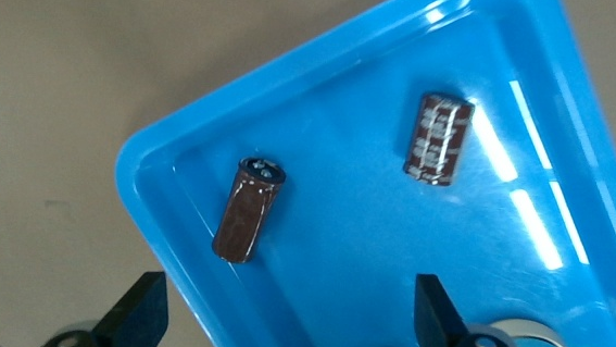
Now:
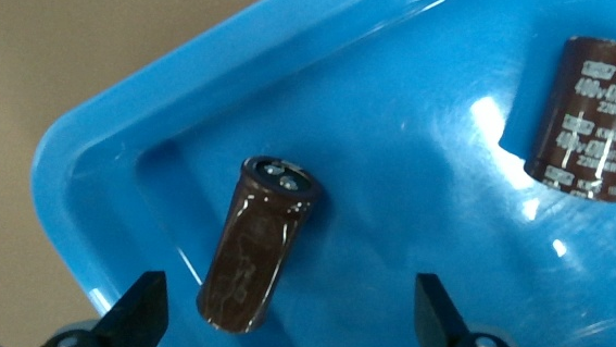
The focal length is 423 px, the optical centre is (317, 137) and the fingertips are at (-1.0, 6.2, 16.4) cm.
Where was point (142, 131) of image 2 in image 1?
[180, 142]
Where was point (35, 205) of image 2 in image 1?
[117, 185]
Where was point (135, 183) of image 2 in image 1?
[173, 171]
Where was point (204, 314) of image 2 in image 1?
[216, 252]
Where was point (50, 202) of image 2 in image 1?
[125, 183]
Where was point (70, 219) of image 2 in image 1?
[137, 193]
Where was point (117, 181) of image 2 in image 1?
[163, 170]
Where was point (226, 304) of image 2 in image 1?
[229, 245]
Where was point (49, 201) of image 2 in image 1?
[125, 183]
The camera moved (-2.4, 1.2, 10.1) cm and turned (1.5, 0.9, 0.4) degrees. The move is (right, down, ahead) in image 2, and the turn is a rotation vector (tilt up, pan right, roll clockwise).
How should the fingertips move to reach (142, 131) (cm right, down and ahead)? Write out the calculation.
Match in image 1: (180, 142)
Lens distortion: small
With the camera's turn undone = (180, 142) rotated by (-1.5, -0.9, -0.4) degrees = (173, 154)
Shift in x = 173 − 142 = 31 px
Pixels from centre = 173 − 317 = -144 px
Depth = (focal length × move right − pixels from centre × move ahead) ÷ shift = (423 × (-2.4) − (-144) × 10.1) ÷ 31 = (-1015.2 − (-1454.4)) ÷ 31 = 439.2 ÷ 31 = 14.2 cm
Right of the camera = (x − centre x) × depth ÷ focal length = (142 − 317) × 14.2 ÷ 423 = -5.9 cm
Down from the camera = (y − centre y) × depth ÷ focal length = (131 − 137) × 14.2 ÷ 423 = -0.2 cm
From the fingertips = (right, down, depth) − fingertips = (-5.9, -0.2, 14.2) − (-1.0, 6.2, 16.4) = (-4.9, -6.4, -2.2) cm
Between the fingers? no
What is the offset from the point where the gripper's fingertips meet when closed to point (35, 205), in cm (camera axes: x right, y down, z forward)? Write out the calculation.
Match in image 1: (117, 185)
Lens distortion: small
With the camera's turn undone = (117, 185) rotated by (-1.5, -0.9, -0.4) degrees = (108, 198)
Shift in x = 108 − 35 = 73 px
Pixels from centre = 108 − 317 = -209 px
Depth = (focal length × move right − pixels from centre × move ahead) ÷ shift = (423 × (-2.4) − (-209) × 10.1) ÷ 73 = (-1015.2 − (-2110.9)) ÷ 73 = 1095.7 ÷ 73 = 15.0 cm
Right of the camera ≈ -10.2 cm
Down from the camera ≈ 2.4 cm
From the fingertips = (right, down, depth) − fingertips = (-10.2, 2.4, 15.0) − (-1.0, 6.2, 16.4) = (-9.2, -3.8, -1.4) cm
Between the fingers? no
